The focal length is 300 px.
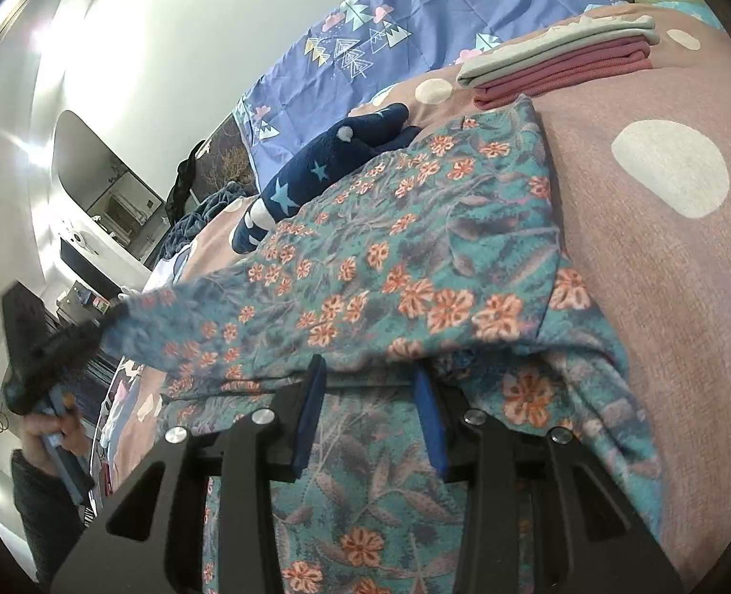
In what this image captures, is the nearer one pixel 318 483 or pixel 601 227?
pixel 601 227

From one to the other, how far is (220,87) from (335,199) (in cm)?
129.4

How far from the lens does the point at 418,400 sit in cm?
9.9

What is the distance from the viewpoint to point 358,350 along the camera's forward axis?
129 mm

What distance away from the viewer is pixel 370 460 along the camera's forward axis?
100 mm

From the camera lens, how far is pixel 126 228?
2.804 m

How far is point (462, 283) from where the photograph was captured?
0.363 ft

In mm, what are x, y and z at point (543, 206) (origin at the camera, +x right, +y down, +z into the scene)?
(71, -36, 99)

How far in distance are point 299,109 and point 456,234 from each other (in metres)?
1.016

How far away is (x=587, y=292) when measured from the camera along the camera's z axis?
0.241 ft

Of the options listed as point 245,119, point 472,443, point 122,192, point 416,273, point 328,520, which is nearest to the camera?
point 472,443

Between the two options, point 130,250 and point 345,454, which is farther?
point 130,250

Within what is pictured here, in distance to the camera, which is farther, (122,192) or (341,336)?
(122,192)

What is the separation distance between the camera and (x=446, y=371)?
4.05 inches

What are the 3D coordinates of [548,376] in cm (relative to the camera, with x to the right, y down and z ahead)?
(5.7, 2.5, 7.8)

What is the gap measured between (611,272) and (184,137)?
177.7 centimetres

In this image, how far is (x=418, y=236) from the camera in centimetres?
14.7

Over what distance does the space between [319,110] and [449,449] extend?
3.414 feet

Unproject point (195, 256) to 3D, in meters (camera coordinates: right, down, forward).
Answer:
(-0.474, -0.110, 0.721)

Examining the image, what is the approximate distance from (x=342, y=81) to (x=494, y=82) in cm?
79.7

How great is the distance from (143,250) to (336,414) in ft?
12.589

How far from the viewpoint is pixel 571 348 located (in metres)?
0.071

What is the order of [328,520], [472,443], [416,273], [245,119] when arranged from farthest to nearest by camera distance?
1. [245,119]
2. [416,273]
3. [328,520]
4. [472,443]
